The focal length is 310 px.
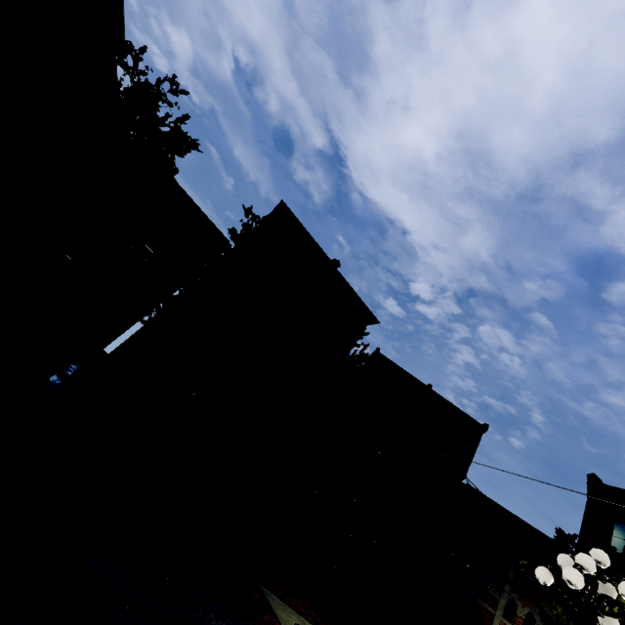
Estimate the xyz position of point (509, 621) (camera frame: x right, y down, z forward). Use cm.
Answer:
(1142, 1794, 1814)

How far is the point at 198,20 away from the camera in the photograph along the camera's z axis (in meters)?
78.3

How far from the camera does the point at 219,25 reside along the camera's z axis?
79.8 metres

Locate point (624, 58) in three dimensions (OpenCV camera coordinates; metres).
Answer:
(79.44, -64.77, 79.56)

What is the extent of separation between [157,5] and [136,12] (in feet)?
17.6

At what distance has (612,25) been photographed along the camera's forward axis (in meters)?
78.4

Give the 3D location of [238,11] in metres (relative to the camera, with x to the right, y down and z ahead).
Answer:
(-18.82, -76.88, 79.75)

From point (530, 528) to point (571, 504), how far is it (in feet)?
281

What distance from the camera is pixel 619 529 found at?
19.8 meters

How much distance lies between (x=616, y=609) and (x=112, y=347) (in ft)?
296

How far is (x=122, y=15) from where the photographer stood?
1923cm

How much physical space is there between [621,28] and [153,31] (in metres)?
116

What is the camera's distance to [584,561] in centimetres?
466

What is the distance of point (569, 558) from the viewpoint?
510 cm

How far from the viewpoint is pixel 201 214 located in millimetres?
18906

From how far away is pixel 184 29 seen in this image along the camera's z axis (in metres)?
78.0
